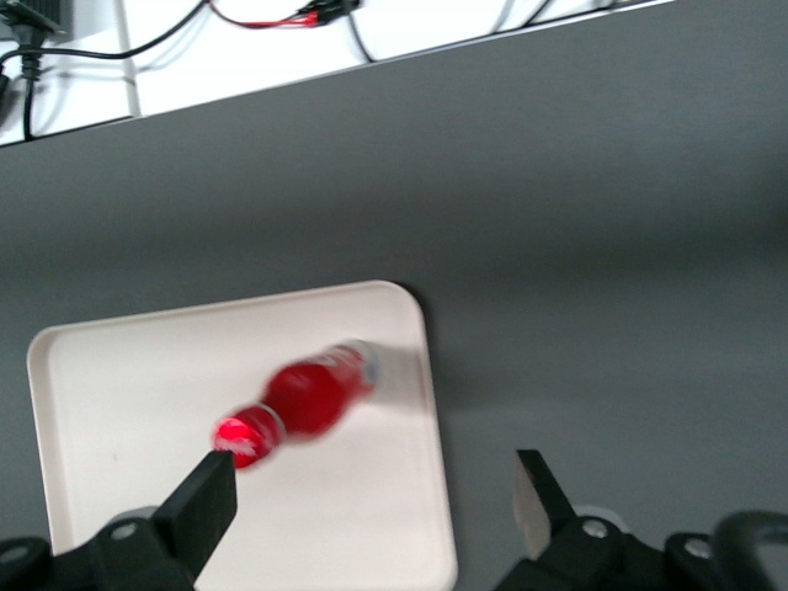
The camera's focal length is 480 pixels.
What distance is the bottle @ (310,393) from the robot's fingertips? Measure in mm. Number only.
126

